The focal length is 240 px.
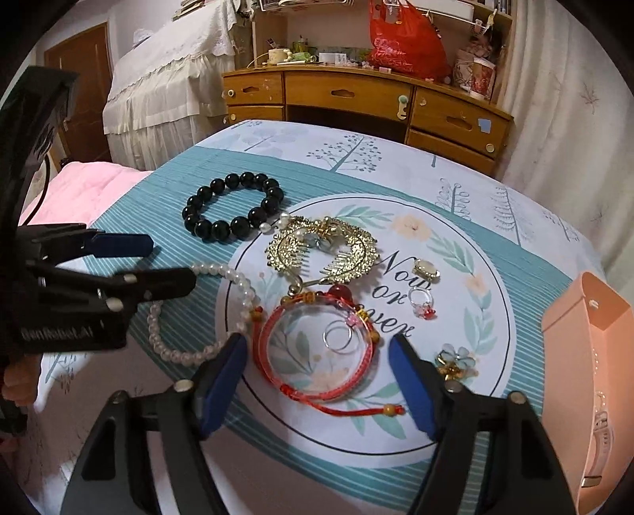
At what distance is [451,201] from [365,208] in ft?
0.32

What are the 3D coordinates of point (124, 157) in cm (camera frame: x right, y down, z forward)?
(-154.3, -92.2, 130.0)

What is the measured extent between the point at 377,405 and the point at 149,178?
35.4 cm

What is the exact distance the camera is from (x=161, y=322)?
13.0cm

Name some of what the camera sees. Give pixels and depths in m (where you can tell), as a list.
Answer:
- red cord bracelet (317, 353)
- flower brooch (455, 360): 0.115 m
- black bead bracelet (232, 210)
- gold hair comb (320, 250): 0.166 m
- pearl bracelet (190, 313)
- peach box (586, 376)

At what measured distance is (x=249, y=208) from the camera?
19.7cm

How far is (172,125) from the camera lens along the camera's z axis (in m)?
0.96

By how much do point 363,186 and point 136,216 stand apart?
9.39 inches

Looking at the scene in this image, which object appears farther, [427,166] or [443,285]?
[427,166]

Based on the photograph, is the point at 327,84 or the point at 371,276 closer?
the point at 371,276

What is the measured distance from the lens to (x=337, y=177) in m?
0.23

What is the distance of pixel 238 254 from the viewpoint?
0.540ft

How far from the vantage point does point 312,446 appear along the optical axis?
0.302ft

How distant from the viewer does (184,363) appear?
4.48 inches

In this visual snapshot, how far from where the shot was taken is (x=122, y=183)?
514mm

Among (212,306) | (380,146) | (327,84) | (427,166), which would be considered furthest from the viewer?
(327,84)

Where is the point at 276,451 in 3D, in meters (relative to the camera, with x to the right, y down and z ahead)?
(-0.019, 0.084, 0.090)

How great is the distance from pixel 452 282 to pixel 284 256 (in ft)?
0.38
